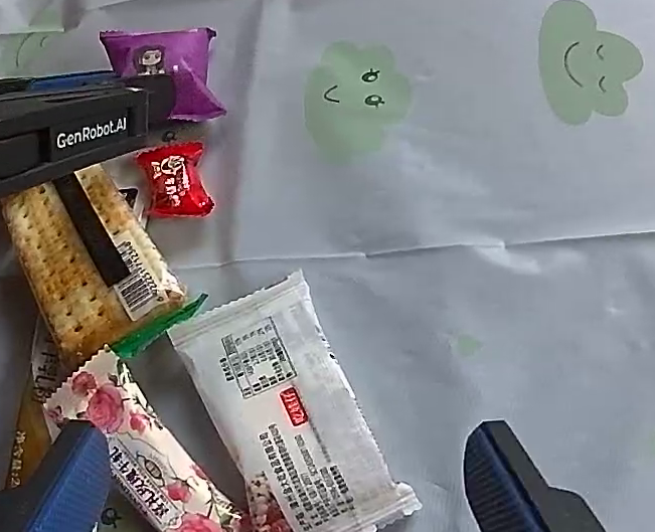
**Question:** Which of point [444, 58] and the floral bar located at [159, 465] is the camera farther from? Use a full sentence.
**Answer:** Between point [444, 58] and the floral bar located at [159, 465], the one lying at greater depth is point [444, 58].

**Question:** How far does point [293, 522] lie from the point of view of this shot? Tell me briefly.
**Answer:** The depth of point [293, 522] is 6.6 inches.

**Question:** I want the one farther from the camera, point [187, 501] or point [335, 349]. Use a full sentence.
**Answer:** Checking point [187, 501] against point [335, 349], the farther from the camera turns out to be point [335, 349].

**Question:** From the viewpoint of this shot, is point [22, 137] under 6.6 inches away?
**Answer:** yes

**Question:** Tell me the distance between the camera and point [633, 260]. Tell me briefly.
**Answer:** The picture puts point [633, 260] at a depth of 7.4 inches.

